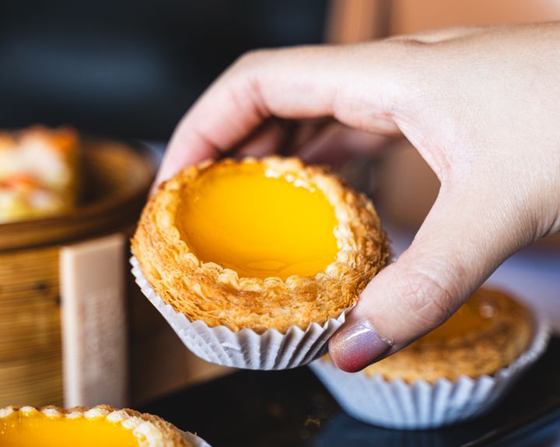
[request] Is the white paper cup liner near 424,392 at less than 60 cm from the camera? Format: JSON
[reply] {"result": true}
[request] Is the point at 504,155 at less than 50 cm from the camera? Format: JSON
[reply] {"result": true}
[request] Is the point at 270,235 at less than 40 cm from the camera? Format: JSON
[reply] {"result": true}
[request] Is the point at 1,281 at less than 60 cm from the camera? Format: JSON
[reply] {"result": true}
[request] Is the point at 231,118 at less than 60 cm from the camera? Format: JSON
[reply] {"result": true}
[request] What's the length of the vector from the point at 270,235 to the white paper cup liner near 424,392? Use cm. Round it. Format: JSON
[reply] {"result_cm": 9}
